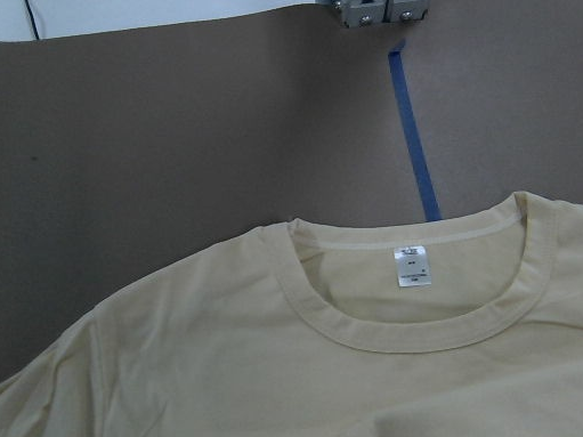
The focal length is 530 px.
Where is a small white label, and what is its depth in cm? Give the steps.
Pixel: (413, 268)
Edge pixels: (409, 247), (415, 285)
Apparent size = sqrt((415 - 409)^2 + (285 - 247)^2) = 38 px
Actual size ≈ 2.5 cm
Depth = focal length * actual size / apparent size = 530 * 2.5 / 38 = 34.9 cm
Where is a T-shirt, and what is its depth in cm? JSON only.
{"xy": [476, 344], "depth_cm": 31.8}
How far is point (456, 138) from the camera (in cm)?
38.1
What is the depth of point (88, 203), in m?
0.37
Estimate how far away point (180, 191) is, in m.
0.37
